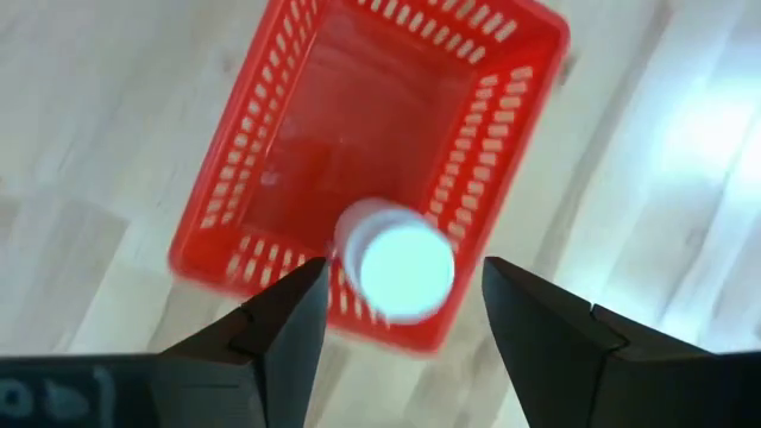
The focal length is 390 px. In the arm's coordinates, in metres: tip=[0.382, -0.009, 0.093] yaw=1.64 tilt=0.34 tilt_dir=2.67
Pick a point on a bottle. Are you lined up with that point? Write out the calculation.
Bottle: pixel (396, 264)
Where the gripper would land: (393, 260)
Offset right in the image ~ 0.001 m
Offset up in the image ~ -0.001 m
Image right, in the arm's axes = (cos(yaw), sin(yaw)) = (cos(1.64), sin(1.64)) = (-0.069, 0.998)
Image up, in the arm's axes = (-sin(yaw), cos(yaw)) = (-0.998, -0.069)
Move = offset right * image right + offset up * image up = 0.001 * (-0.069, 0.998) + (-0.001) * (-0.998, -0.069) = (0.001, 0.001) m
New position = tip + move = (0.382, -0.009) + (0.001, 0.001) = (0.383, -0.008) m
Distance to move = sqrt(0.001**2 + 0.001**2) = 0.001 m
Lined up (within 0.02 m)? 0.001 < 0.02, so yes
